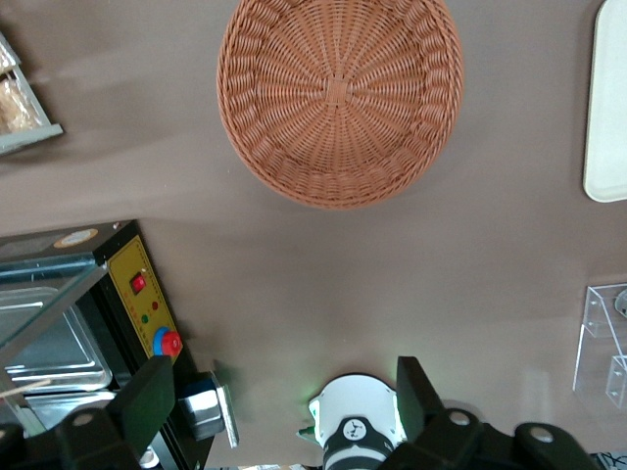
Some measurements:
How far is the round reddish-brown basket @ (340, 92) from the end effector fingertips?
[1] 41.0 centimeters [2] 85.4 centimeters
-> 1
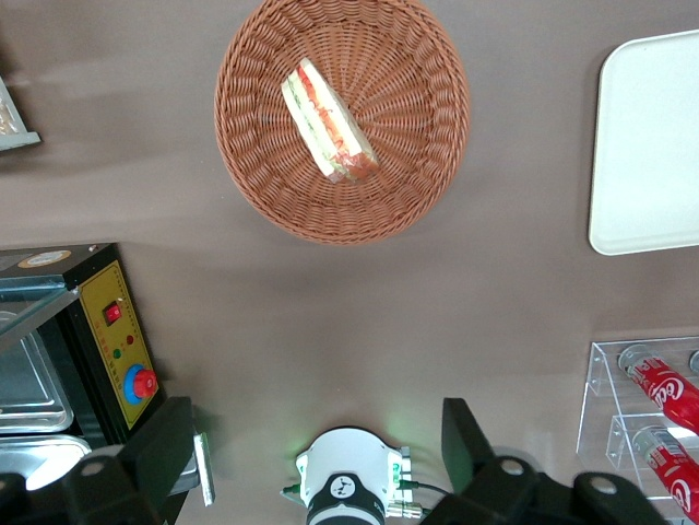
How far is the round reddish-brown basket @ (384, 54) from the end effector fingertips?
[1] 11.2 centimeters [2] 44.9 centimeters [3] 22.4 centimeters
-> 2
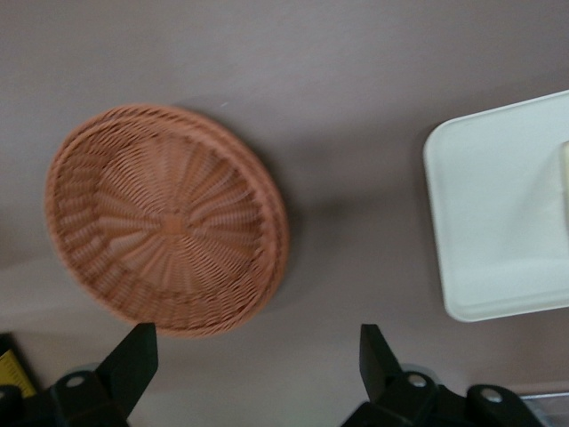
How far is the round reddish-brown basket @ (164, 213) from the end effector fingertips?
[1] 21.8 centimeters [2] 31.2 centimeters [3] 44.7 centimeters
-> 2
